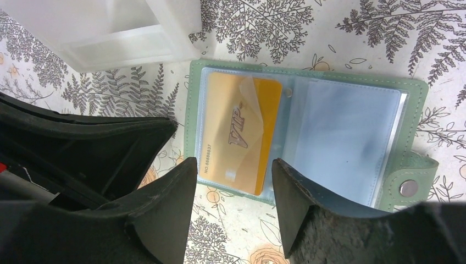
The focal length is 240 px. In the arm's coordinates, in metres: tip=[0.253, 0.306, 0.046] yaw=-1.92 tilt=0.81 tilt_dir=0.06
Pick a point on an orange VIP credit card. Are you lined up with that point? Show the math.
Orange VIP credit card: pixel (237, 132)
Spot straight below the gripper: (250, 153)
Error right in the picture: about -0.010 m
Error up in the picture: about 0.016 m
Picture right, in the arm's axes = (cos(yaw), sin(yaw)) = (cos(-1.92), sin(-1.92)) = (-0.342, -0.940)
Picture up, in the arm's axes = (-sin(yaw), cos(yaw)) = (0.940, -0.342)
Move = error right * picture right + error up * picture up = -0.010 * (-0.342, -0.940) + 0.016 * (0.940, -0.342) = (0.018, 0.004) m
New position = tip + move = (0.253, 0.306) + (0.018, 0.004) = (0.271, 0.310) m
Length of the move = sqrt(0.018^2 + 0.004^2) = 0.018 m
Lined up (within 0.02 m)? 0.018 < 0.02, so yes
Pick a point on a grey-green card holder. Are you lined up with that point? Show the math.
Grey-green card holder: pixel (418, 93)
Spot straight below the gripper: (250, 153)
Error right in the picture: about 0.104 m
Error up in the picture: about 0.043 m
Picture right, in the arm's axes = (cos(yaw), sin(yaw)) = (cos(-1.92), sin(-1.92)) = (-0.342, -0.940)
Picture up, in the arm's axes = (-sin(yaw), cos(yaw)) = (0.940, -0.342)
Move = error right * picture right + error up * picture up = 0.104 * (-0.342, -0.940) + 0.043 * (0.940, -0.342) = (0.005, -0.112) m
New position = tip + move = (0.253, 0.306) + (0.005, -0.112) = (0.258, 0.194) m
Length of the move = sqrt(0.005^2 + (-0.112)^2) = 0.112 m
Lined up (within 0.02 m)? 0.112 >= 0.02, so no
